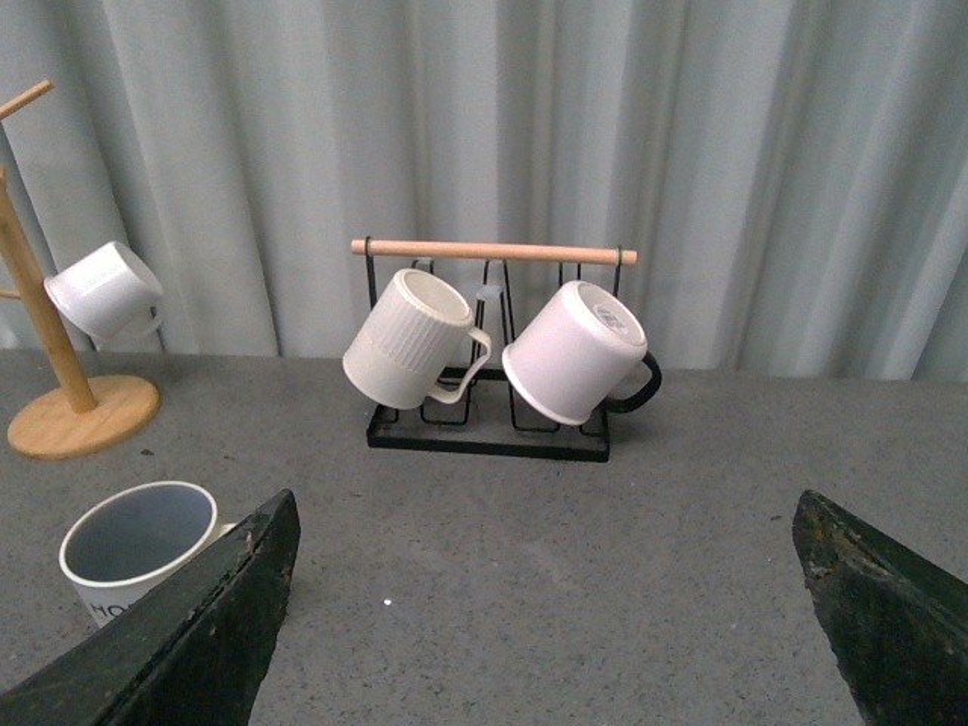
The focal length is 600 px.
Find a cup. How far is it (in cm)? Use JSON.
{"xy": [415, 328], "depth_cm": 48.3}
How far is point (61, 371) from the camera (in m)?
0.575
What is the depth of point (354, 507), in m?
0.501
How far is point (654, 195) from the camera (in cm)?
64.3
